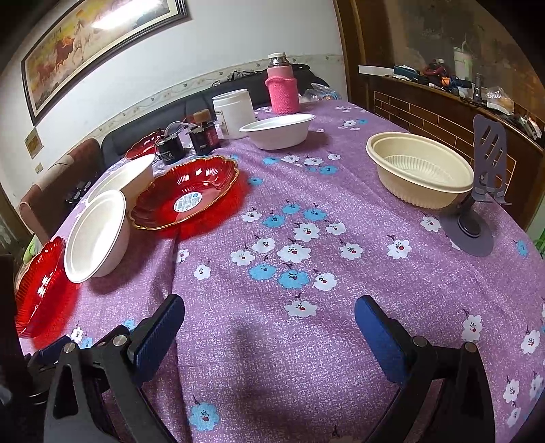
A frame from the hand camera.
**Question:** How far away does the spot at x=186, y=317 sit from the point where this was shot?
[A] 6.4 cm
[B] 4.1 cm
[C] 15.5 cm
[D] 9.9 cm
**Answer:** C

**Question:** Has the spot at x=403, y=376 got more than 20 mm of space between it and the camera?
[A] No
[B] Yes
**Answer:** B

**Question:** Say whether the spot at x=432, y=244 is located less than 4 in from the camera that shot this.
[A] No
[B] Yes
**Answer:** A

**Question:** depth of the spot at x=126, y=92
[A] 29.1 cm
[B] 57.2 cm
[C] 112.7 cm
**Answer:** C

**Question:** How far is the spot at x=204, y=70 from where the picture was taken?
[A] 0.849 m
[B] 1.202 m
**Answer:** B

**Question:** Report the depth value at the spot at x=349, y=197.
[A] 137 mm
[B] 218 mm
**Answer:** B

